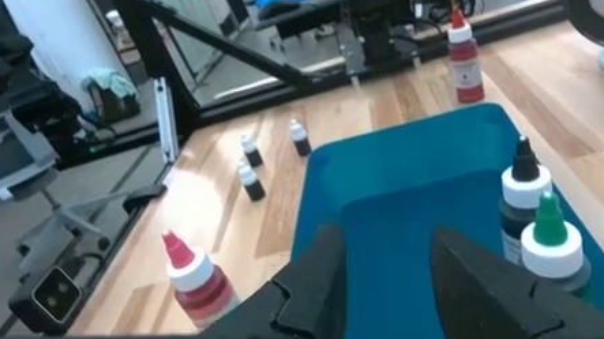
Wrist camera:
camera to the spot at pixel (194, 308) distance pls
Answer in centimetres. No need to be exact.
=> 30
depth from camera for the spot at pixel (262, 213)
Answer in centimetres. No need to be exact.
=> 51
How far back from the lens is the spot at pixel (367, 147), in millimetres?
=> 434
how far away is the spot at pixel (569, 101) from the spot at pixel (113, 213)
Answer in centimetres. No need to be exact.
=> 277
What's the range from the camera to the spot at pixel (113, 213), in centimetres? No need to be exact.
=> 281
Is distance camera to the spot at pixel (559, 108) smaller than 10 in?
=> Nope.
